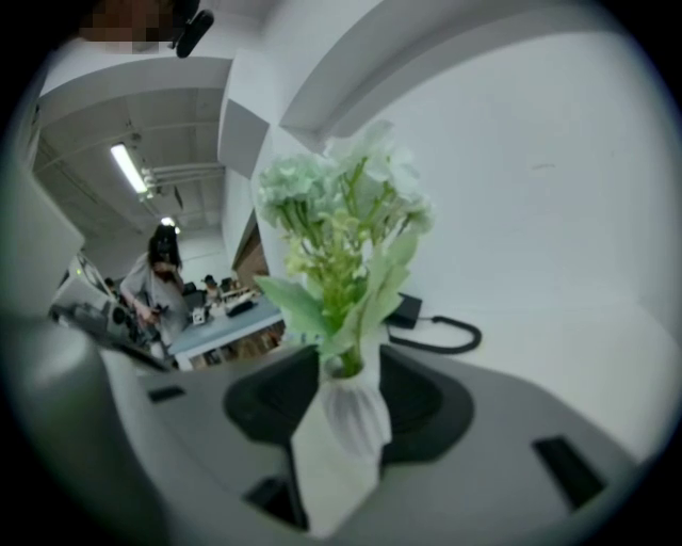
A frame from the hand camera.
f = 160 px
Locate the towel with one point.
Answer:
The camera can't see the towel from here.
How far into the scene is the surface at column 246, row 333, counting from the camera?
Answer:
It's about 77.0 cm away.
Check which of the surface at column 313, row 131 and the surface at column 243, row 191 is farther from the camera.
Answer:
It would be the surface at column 243, row 191.
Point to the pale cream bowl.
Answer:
I can't spot any pale cream bowl.
Where in the image do you see the white ribbed vase, and how far from the camera (in cm)?
Answer:
column 358, row 411, 8.7 cm
